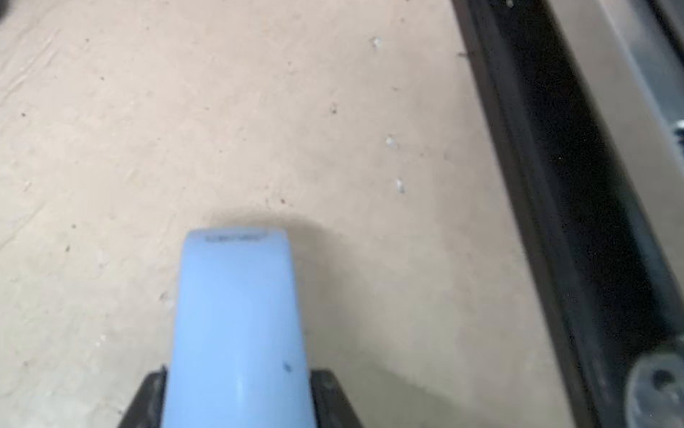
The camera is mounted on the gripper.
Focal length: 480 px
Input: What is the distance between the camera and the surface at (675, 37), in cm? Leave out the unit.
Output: 9.9
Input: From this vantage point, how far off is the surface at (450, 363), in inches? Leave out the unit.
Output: 4.4
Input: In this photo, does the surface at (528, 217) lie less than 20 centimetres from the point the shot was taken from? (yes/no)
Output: yes
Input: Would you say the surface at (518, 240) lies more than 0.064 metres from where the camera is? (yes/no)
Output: yes
